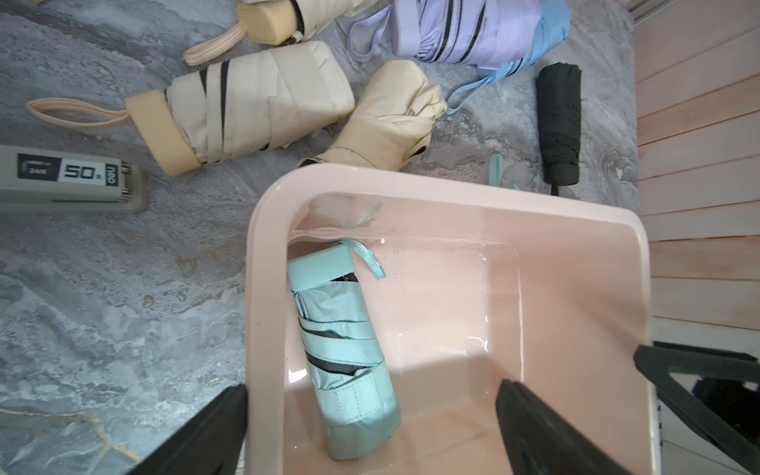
Along the hand's own axes, what displacement gets it to the stapler box located at (71, 177) (m)? Round it. left by 0.18, up by 0.05, forward by 0.09
